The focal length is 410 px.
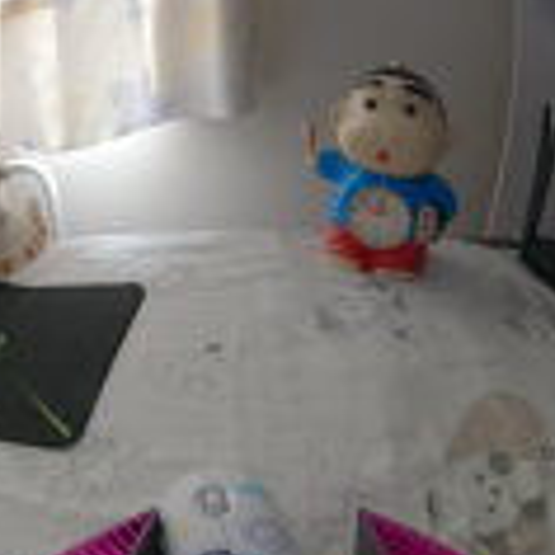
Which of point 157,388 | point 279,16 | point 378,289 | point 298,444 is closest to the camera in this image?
point 298,444

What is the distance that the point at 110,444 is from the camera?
0.721 ft

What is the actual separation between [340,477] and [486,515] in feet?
0.301

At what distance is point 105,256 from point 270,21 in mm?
480

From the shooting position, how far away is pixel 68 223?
766 millimetres

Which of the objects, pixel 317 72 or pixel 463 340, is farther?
pixel 317 72

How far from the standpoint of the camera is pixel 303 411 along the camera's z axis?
0.254 metres

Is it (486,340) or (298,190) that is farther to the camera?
(298,190)

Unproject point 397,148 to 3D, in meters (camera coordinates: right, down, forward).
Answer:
(0.105, -0.119, 0.344)

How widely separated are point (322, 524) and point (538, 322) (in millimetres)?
330

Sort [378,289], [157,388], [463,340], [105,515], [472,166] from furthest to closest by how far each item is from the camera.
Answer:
[472,166] → [378,289] → [463,340] → [157,388] → [105,515]

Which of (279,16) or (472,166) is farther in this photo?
(472,166)

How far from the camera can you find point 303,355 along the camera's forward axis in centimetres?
30.6

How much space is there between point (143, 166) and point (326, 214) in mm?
350

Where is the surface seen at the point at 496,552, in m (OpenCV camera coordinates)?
(0.122, 0.140, 0.161)

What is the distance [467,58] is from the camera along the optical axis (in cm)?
59.8

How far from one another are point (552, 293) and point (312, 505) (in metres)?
0.422

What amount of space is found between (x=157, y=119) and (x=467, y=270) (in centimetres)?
51.5

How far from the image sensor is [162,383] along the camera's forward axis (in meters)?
0.271

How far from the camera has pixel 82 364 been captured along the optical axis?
0.282 meters

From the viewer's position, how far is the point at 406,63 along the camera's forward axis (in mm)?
622

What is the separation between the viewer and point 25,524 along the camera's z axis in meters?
0.162

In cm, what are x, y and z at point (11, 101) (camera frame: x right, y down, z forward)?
(-43.2, -32.6, 53.5)
